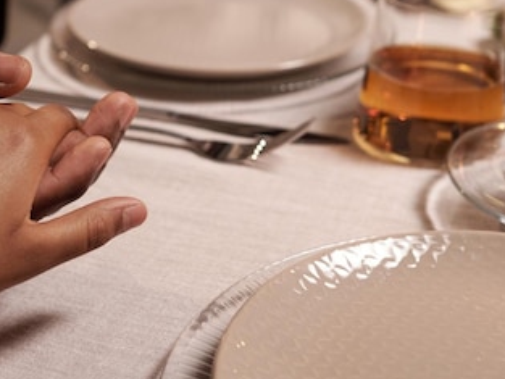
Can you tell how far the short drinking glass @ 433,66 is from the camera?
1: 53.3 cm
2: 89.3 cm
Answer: 2
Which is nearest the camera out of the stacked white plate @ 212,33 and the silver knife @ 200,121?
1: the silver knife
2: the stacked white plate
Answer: 1
